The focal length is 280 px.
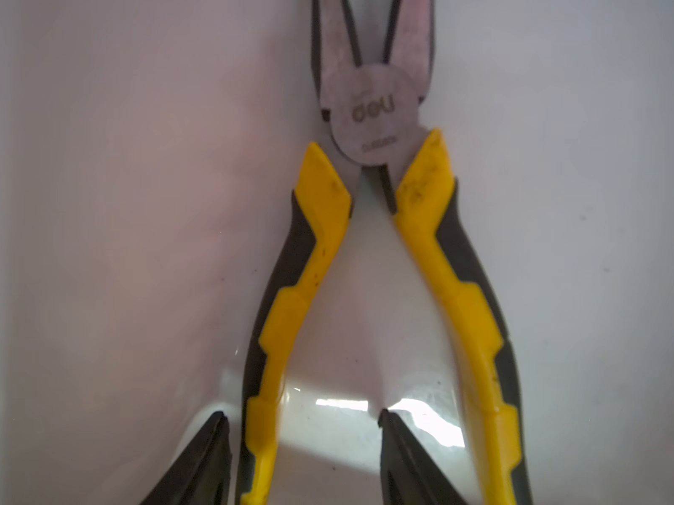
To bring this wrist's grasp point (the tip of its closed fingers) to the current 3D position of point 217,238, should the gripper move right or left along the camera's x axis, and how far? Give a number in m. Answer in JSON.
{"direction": "left", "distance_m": 0.032}

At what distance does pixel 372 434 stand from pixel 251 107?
11.1 cm

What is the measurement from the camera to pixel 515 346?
96 millimetres

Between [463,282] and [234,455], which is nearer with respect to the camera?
[463,282]

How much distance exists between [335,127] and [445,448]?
0.354 feet

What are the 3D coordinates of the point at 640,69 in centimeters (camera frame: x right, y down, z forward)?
(7.5, -4.3, 8.0)

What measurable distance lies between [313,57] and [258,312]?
6.6 cm

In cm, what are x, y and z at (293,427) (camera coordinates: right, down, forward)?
(-1.7, 6.2, 10.3)

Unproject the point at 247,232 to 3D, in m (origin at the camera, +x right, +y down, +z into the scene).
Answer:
(-0.030, -0.006, 0.090)

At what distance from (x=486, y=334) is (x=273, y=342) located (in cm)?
5.7

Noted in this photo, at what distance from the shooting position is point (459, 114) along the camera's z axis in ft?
0.268

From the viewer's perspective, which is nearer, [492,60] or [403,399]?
[492,60]

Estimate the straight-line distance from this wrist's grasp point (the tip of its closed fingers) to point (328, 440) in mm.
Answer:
18

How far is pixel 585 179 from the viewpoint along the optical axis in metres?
0.085

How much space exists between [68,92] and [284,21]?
71 millimetres

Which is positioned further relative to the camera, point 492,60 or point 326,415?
point 326,415

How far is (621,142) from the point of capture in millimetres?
83

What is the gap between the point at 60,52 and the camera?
81mm

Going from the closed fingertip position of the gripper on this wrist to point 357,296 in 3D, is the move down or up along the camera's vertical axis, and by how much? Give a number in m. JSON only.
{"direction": "up", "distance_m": 0.040}

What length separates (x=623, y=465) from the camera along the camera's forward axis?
104 millimetres

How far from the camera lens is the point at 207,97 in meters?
0.082

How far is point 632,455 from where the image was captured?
103 mm

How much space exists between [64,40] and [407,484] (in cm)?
15.0

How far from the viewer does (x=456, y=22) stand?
78 mm

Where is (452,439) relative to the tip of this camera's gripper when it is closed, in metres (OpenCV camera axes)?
(0.049, 0.009, 0.010)
